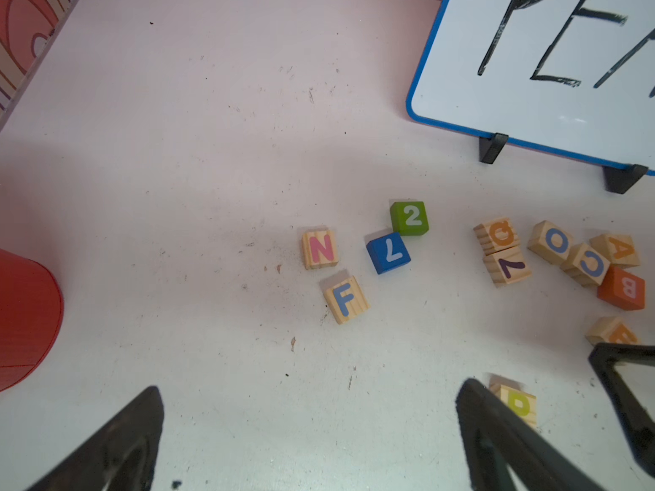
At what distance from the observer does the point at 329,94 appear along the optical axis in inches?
13.11

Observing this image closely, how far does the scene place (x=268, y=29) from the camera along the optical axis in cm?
35.2

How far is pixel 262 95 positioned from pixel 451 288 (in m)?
0.279

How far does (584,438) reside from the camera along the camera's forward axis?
0.262 meters

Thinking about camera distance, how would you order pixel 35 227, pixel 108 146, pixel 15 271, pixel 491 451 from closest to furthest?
pixel 491 451, pixel 15 271, pixel 35 227, pixel 108 146

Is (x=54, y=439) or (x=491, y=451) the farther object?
(x=54, y=439)

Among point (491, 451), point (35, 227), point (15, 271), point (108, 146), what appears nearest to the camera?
point (491, 451)

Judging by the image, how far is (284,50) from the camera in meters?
0.345

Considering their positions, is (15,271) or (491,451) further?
(15,271)

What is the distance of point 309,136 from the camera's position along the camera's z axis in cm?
31.1

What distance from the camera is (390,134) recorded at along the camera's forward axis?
32.9 cm

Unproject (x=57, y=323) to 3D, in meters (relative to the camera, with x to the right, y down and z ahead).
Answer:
(-0.219, 0.059, 0.208)

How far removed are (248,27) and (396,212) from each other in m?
0.291

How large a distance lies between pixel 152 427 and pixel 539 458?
0.344 feet

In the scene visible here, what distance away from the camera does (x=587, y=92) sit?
297mm

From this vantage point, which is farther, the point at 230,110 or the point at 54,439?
the point at 230,110

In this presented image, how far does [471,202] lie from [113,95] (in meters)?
0.403

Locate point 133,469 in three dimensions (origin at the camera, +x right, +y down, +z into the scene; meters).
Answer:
(-0.058, 0.062, 0.078)

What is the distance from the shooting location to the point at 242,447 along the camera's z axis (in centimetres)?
21.2

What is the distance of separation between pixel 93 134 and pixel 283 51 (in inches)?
9.16

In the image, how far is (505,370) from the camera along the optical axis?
0.879 feet

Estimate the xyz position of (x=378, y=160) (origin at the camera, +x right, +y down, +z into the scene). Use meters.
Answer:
(0.054, -0.087, 0.315)

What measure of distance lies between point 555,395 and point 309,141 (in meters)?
0.317
